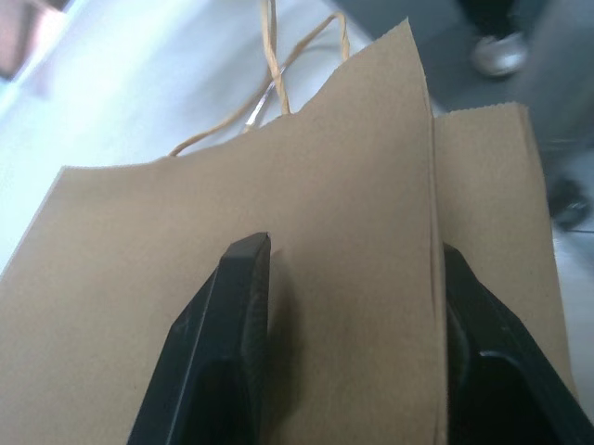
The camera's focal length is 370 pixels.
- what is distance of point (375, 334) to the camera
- 3.0 inches.
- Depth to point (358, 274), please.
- 3.3 inches.
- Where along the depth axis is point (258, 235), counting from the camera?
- 3.5 inches.
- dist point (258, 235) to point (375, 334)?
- 1.4 inches.
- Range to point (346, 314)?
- 3.2 inches.
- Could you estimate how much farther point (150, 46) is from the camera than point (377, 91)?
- 8.9 inches.
